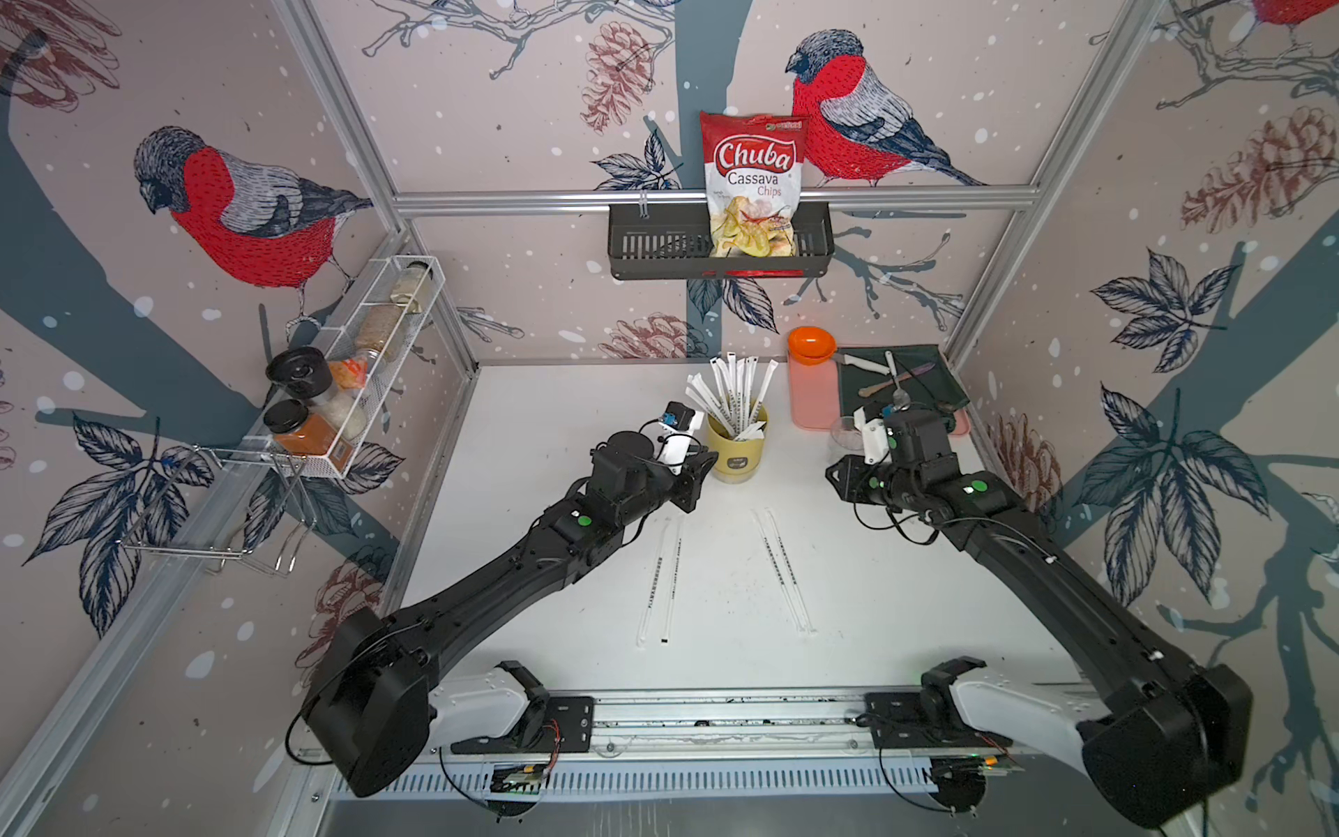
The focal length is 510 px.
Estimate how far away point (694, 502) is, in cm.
69.5
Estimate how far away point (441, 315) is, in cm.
113.0
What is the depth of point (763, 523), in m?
0.96
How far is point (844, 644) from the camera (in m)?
0.83
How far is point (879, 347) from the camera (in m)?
1.24
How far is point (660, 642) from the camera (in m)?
0.83
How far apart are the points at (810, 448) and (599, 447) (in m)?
0.60
